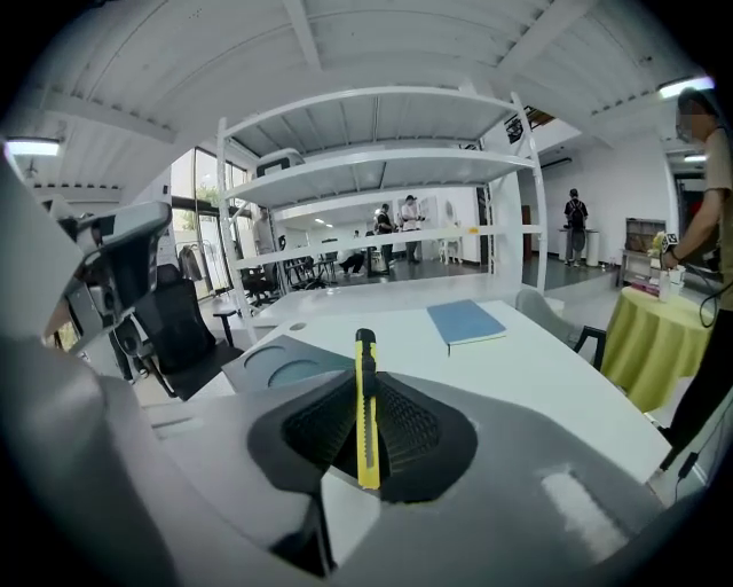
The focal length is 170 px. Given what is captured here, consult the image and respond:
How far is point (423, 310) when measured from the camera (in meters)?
0.550

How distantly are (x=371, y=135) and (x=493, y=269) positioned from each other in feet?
5.095

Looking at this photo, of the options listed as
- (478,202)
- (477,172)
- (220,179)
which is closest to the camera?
(220,179)

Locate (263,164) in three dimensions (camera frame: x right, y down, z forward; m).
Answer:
(-0.623, -0.737, 0.819)

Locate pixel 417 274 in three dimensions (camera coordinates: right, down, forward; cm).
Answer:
(93.3, -23.1, 314.1)

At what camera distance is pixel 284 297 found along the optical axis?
1.341m

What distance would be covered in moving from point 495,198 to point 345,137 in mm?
1297

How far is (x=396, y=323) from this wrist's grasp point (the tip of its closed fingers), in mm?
400

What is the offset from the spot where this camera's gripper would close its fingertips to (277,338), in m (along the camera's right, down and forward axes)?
(-0.187, 0.059, 0.235)

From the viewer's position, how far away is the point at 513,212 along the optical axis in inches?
44.16

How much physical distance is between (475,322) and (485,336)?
60mm

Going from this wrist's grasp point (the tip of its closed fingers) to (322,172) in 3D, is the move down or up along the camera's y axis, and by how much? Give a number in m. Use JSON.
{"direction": "up", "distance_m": 0.637}

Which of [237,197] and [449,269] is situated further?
[449,269]

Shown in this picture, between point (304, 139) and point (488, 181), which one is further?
point (488, 181)

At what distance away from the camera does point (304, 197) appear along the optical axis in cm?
118.9

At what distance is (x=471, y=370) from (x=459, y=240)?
13.058ft

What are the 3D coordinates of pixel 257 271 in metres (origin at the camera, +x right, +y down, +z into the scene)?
(-1.783, -0.255, 2.510)

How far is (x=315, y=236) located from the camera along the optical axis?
5906 millimetres

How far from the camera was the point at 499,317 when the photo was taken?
1.361 ft

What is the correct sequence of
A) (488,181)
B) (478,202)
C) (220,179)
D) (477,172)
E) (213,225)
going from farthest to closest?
(213,225)
(478,202)
(488,181)
(477,172)
(220,179)

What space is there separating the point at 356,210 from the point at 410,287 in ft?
17.215

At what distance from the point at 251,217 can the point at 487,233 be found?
715.0 centimetres

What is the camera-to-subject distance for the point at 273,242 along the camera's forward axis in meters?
1.330

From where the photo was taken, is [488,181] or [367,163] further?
[488,181]

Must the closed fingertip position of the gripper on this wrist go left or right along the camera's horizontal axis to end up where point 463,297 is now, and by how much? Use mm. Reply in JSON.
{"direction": "right", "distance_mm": 572}

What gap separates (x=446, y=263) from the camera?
12.085 feet

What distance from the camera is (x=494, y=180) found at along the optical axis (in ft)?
3.554
